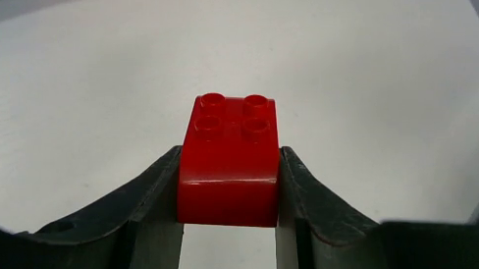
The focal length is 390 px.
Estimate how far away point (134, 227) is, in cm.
7.6
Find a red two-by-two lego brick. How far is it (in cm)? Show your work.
Location: (228, 160)
Edge pixels: (180, 157), (280, 162)
Size in the image = √((280 − 180)² + (162 − 157)²) = 100 px
Physical size ≈ 3.2 cm
Depth = focal length × physical size ÷ size in the image = 390 × 3.2 ÷ 100 = 12.5 cm
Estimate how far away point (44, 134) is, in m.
0.258
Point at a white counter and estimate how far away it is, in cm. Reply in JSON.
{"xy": [344, 47], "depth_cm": 42.1}
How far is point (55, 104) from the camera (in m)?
0.266
